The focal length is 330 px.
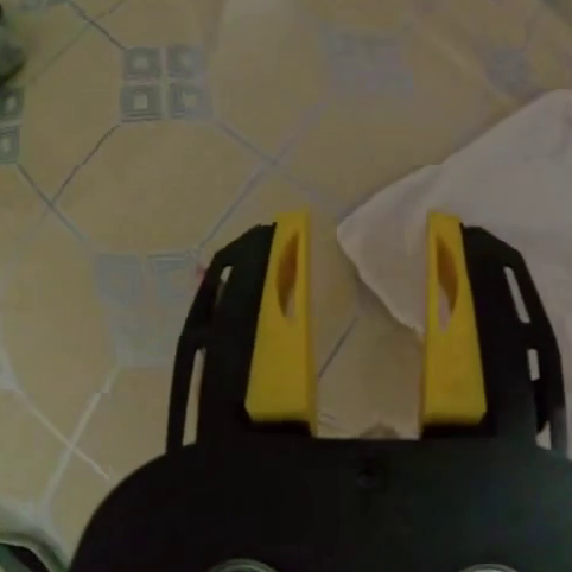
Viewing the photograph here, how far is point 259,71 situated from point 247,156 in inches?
3.09

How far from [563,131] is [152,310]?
0.42m

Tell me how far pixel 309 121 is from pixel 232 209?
9.2 cm

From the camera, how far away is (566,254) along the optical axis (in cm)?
24.3

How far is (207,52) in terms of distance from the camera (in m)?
0.24

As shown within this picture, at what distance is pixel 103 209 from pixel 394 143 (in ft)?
0.77

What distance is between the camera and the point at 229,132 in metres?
0.24

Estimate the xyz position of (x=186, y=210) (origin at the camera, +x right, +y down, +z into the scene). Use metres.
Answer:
(-0.073, -0.051, 0.236)

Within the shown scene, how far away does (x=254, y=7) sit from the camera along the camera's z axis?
0.799 ft

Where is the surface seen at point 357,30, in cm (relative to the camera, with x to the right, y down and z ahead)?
(5.5, -23.6, 24.5)

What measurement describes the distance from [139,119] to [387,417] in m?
0.29

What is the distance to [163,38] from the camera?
0.785ft

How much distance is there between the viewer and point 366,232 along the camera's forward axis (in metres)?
0.23

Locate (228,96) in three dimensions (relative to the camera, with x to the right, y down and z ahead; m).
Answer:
(-0.053, -0.146, 0.240)

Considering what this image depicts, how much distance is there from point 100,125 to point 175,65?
0.08m

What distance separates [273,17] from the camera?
24.4 cm

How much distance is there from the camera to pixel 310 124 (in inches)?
9.52

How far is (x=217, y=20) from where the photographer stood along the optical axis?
0.793 ft
